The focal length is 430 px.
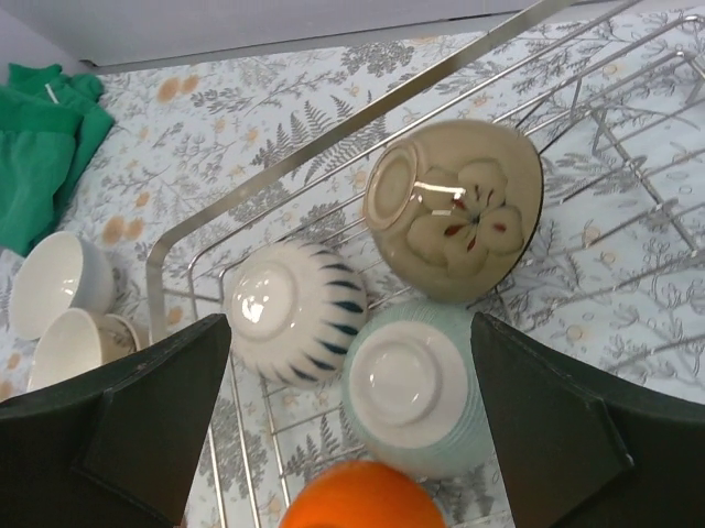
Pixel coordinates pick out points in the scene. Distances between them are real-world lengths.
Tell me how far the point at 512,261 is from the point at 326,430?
196 mm

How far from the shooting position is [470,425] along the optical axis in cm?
22.9

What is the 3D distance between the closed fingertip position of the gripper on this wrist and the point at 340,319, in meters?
0.140

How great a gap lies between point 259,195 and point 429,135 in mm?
249

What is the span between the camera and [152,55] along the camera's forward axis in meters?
0.633

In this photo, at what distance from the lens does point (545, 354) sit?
0.341 ft

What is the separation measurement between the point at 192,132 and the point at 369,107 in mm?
330

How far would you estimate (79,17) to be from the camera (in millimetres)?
599

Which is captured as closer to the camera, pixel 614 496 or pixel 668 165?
pixel 614 496

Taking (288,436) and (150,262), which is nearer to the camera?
(150,262)

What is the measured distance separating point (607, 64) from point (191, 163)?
0.423 metres

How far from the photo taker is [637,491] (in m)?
0.063

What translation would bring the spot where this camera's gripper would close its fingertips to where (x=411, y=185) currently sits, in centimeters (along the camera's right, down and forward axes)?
(3.2, -6.3, 7.8)

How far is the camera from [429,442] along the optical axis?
0.230m

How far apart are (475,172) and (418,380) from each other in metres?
0.111

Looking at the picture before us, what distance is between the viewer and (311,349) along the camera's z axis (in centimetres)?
28.3

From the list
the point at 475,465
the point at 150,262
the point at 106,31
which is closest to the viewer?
the point at 475,465

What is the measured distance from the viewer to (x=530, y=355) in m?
0.103

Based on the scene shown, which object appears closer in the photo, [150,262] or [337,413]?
[150,262]

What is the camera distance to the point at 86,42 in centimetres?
65.6

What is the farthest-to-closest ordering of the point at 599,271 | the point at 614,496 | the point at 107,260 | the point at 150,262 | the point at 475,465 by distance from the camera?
the point at 107,260, the point at 150,262, the point at 599,271, the point at 475,465, the point at 614,496

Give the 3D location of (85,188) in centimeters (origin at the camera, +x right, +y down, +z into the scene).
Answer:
(-36.7, -11.0, 58.8)

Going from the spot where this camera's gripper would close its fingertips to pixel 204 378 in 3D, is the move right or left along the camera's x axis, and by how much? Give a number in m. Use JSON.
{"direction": "left", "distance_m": 0.042}

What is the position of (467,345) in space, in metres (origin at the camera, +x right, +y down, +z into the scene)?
(0.063, 0.043, 0.239)

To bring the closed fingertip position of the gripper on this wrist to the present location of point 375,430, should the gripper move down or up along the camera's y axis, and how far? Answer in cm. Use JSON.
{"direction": "down", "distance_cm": 7.3}

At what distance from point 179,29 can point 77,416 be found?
624mm

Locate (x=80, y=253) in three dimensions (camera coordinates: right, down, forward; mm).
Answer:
(-275, -15, 434)
